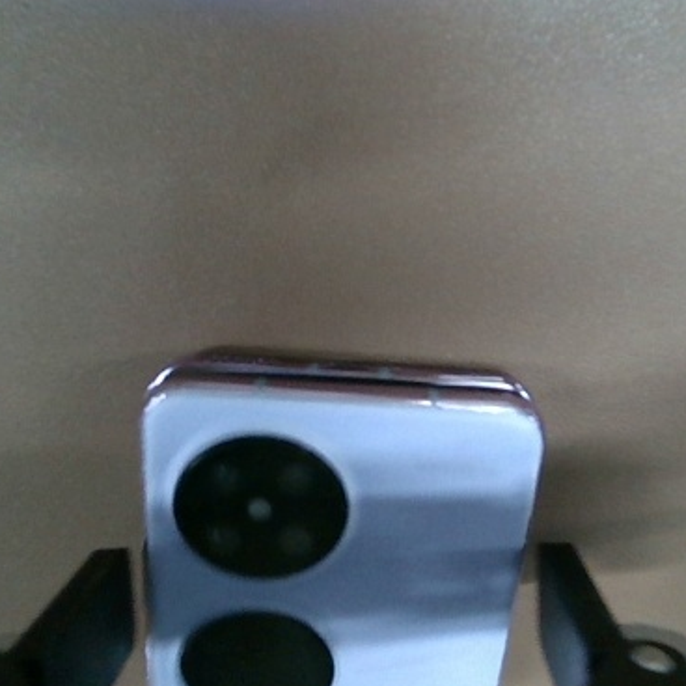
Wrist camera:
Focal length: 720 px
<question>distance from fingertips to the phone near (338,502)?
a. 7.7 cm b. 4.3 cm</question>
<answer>b</answer>
